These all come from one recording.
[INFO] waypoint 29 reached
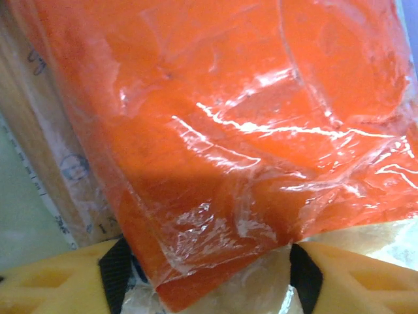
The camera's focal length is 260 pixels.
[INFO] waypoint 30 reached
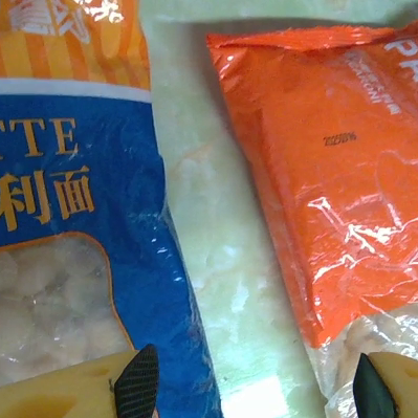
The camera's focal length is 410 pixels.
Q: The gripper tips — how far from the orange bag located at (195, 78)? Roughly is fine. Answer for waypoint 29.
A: Approximately 6 centimetres.
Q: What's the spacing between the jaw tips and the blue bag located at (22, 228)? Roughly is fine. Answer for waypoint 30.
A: Approximately 8 centimetres.
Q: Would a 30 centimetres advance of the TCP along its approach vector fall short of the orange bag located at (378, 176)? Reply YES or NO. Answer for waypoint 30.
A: NO.
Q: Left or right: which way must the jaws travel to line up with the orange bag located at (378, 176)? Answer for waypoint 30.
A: Right.
